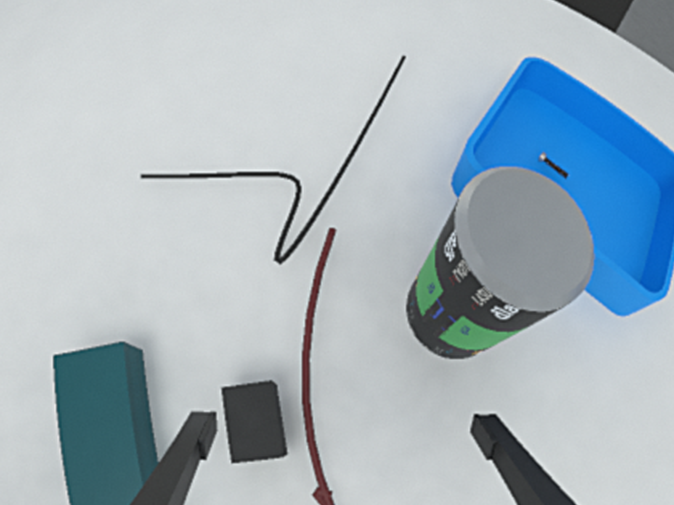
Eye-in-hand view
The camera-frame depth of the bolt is 28.6cm.
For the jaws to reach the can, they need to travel 5.8cm to the right, 5.0cm up and 2.5cm forward.
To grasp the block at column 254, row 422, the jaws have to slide left.
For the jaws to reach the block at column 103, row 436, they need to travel 13.8cm to the left, 6.4cm down and 7.2cm forward.
